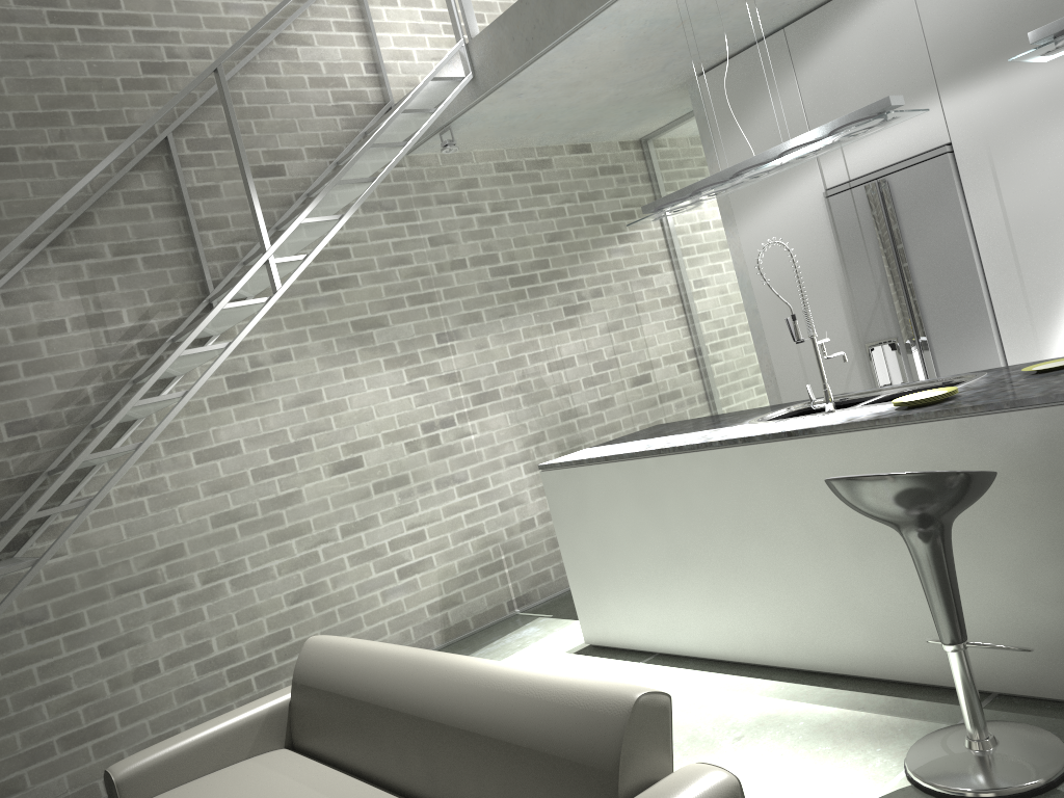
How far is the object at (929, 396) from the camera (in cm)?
322.4
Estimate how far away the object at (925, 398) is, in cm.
322.4
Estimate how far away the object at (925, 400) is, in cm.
322.4
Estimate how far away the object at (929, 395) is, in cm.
322.4
